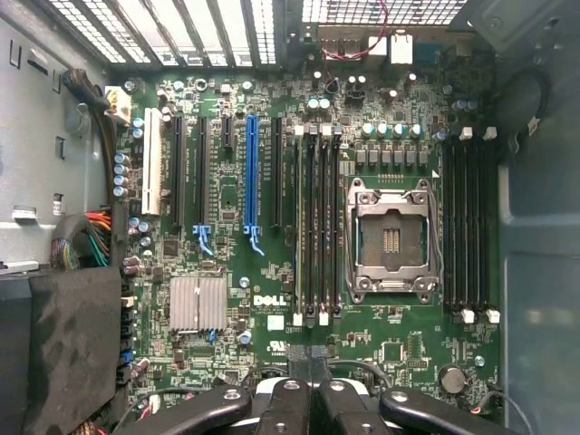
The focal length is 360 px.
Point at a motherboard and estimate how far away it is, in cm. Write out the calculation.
Pixel: (291, 199)
Opposite edges: (128, 237), (496, 229)
Span in pixels = √((496 − 128)² + (237 − 229)²) = 368 px
Physical span ≈ 30.9 cm
Depth = focal length × physical span ÷ span in pixels = 360 × 30.9 ÷ 368 = 30.2 cm
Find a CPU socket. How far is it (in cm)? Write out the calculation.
Pixel: (390, 235)
Opposite edges: (391, 189), (391, 292)
Span in pixels = 292 − 189 = 103 px
Physical span ≈ 8.5 cm
Depth = focal length × physical span ÷ span in pixels = 360 × 8.5 ÷ 103 = 29.7 cm
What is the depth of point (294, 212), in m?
0.30
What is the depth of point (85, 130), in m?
0.26
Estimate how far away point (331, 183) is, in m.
0.30
